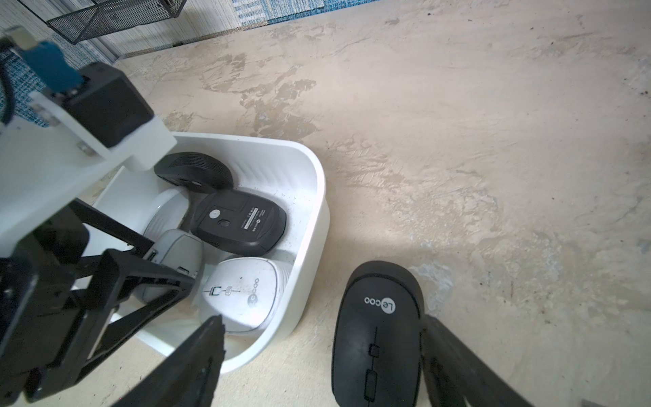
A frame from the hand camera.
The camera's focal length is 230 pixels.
The axial distance from the jaws to the black mouse seen at (377, 335) is 3.5 cm.
Relative to the gripper, the black mouse seen at (377, 335) is on the right.
